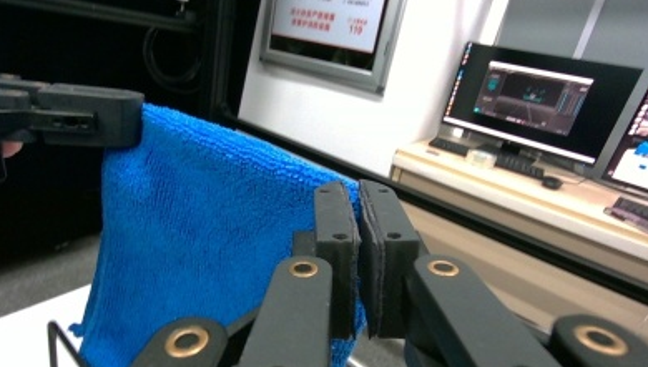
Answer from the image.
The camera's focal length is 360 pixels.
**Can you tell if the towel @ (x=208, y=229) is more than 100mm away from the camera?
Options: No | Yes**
Yes

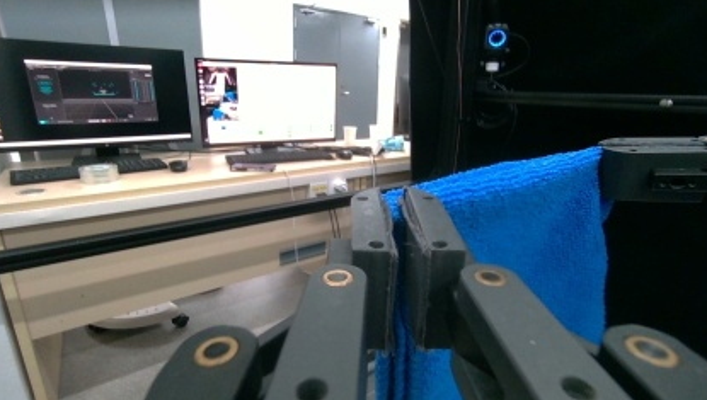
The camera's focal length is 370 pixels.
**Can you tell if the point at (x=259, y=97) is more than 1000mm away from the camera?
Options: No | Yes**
Yes

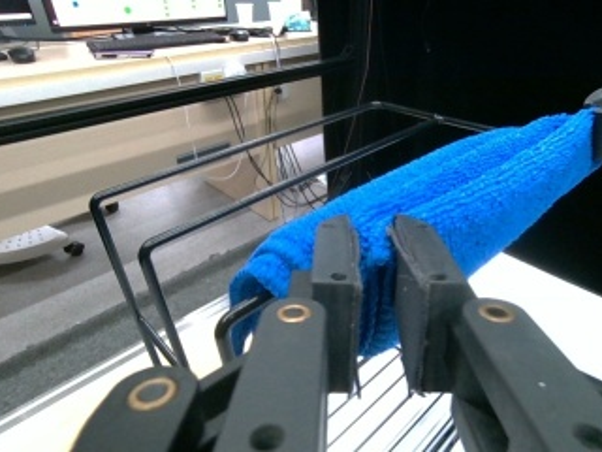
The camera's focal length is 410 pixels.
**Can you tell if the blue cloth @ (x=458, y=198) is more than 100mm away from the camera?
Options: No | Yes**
Yes

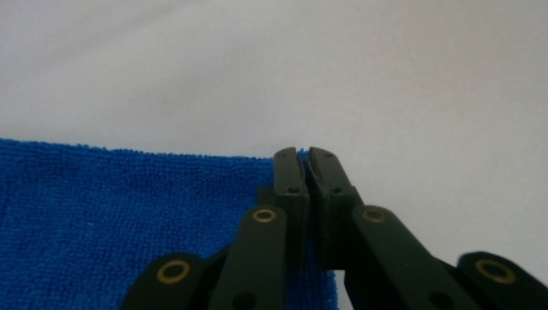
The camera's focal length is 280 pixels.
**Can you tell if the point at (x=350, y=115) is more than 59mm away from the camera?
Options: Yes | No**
Yes

